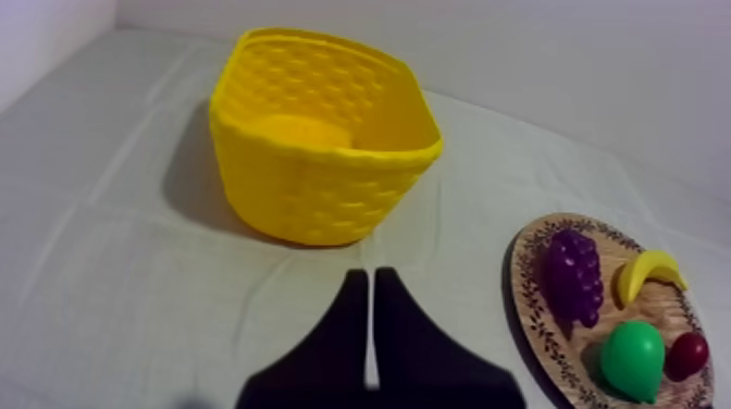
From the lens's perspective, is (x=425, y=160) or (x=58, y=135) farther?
(x=58, y=135)

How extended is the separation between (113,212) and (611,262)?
0.57 m

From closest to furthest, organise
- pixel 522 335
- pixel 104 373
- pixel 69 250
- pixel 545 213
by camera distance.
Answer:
1. pixel 104 373
2. pixel 69 250
3. pixel 522 335
4. pixel 545 213

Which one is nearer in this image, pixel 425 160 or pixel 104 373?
pixel 104 373

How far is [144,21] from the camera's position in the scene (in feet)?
2.04

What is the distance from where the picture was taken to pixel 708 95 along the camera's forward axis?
2.199 feet

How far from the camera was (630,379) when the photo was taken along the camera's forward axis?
0.30m

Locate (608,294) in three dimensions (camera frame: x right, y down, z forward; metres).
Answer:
(0.291, 0.104, 0.436)

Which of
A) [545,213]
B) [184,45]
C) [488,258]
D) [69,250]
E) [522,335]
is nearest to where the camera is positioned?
[69,250]

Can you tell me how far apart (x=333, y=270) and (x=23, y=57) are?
0.50 m

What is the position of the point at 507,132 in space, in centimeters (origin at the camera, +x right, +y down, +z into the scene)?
(24.4, -13.0, 68.6)

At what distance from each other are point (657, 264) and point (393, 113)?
393 mm

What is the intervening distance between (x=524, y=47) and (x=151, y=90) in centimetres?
60.1

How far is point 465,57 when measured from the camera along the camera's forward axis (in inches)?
26.61

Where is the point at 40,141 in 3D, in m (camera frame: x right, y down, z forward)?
(-0.373, -0.076, 0.373)

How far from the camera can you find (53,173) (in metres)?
0.35

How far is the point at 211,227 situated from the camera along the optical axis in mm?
355

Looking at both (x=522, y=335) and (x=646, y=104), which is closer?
(x=522, y=335)

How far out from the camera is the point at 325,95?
49.4cm

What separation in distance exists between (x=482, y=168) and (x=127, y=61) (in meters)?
0.56

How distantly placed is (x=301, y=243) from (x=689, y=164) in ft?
3.08

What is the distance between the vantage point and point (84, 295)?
26.3cm

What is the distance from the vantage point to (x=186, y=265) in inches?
12.44
